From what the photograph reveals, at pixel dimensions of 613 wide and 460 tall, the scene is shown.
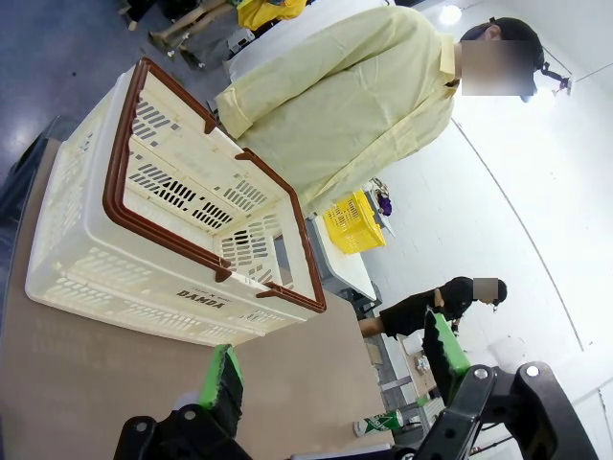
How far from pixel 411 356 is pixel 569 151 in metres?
3.665

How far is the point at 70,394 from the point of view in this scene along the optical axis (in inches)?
11.80

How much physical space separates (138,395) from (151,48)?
3.163 m

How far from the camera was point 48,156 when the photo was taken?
0.402 meters

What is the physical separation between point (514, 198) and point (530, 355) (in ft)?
6.522

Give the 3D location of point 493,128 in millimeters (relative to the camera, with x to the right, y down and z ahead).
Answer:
(2696, -1557, 4384)

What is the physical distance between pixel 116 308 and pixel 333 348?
75.1 cm

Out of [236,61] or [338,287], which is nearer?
[338,287]

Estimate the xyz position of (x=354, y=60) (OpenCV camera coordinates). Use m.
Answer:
(0.107, -0.399, 0.718)

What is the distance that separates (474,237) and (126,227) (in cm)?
447.9

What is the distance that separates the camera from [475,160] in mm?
4408

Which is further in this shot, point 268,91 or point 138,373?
point 268,91

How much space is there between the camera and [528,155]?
4.005 metres

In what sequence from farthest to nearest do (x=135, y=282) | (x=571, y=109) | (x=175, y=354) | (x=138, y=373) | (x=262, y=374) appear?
(x=571, y=109) > (x=262, y=374) > (x=175, y=354) > (x=138, y=373) > (x=135, y=282)

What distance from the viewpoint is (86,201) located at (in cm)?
27.1

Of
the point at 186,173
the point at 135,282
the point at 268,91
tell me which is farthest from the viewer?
the point at 268,91

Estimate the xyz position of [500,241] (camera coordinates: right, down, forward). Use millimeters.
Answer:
(2422, 73, 3917)

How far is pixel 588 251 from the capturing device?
10.648ft

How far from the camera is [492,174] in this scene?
4223 millimetres

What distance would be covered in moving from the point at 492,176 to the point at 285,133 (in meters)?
4.300

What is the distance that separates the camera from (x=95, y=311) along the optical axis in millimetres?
366

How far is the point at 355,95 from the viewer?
2.453 feet

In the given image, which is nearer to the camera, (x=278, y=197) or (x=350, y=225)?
(x=278, y=197)
